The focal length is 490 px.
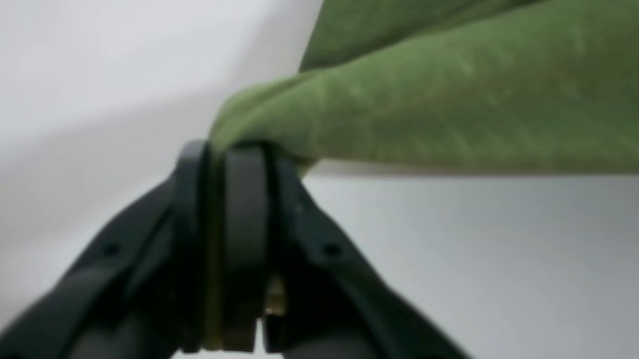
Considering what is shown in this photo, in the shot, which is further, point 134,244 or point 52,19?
point 52,19

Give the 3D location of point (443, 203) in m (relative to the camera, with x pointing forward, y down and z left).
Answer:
(0.198, 0.010, -0.046)

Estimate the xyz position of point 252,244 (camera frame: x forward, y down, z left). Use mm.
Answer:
(93, 12, 13)

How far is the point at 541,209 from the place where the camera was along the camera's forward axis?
0.191 m

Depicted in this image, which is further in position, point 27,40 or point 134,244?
point 27,40

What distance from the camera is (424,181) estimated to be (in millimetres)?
198

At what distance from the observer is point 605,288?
190 mm

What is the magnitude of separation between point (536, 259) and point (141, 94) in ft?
0.569

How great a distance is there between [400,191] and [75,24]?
0.529 ft

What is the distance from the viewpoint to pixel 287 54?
20.0cm

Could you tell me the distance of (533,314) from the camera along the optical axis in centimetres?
19.8

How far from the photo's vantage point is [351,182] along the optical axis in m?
0.204

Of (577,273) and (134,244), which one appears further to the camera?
(577,273)

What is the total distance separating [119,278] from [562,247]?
16.5cm

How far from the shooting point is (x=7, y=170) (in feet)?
0.738

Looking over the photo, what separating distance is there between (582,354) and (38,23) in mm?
264

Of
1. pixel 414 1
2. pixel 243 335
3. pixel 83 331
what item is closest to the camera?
pixel 83 331

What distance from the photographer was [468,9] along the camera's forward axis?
0.173 m

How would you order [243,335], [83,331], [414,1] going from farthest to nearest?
1. [414,1]
2. [243,335]
3. [83,331]

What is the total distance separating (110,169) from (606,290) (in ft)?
0.676

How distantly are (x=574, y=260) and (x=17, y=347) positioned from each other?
0.185 m

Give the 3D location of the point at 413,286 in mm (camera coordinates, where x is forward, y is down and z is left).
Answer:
(206, 43, -36)

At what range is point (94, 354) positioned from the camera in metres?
0.065
